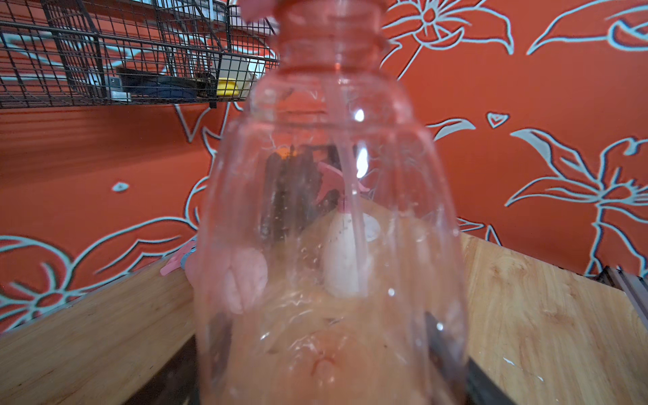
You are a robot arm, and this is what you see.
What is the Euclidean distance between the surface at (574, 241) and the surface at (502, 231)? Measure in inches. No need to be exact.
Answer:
5 inches
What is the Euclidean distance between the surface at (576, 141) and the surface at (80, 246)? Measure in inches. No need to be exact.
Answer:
36 inches
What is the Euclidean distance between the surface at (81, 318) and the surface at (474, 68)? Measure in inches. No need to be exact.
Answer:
33 inches
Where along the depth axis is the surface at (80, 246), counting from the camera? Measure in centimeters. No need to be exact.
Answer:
34 centimeters
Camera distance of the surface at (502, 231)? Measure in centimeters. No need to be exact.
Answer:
58 centimeters
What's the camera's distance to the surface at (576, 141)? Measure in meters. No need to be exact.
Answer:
0.46 meters
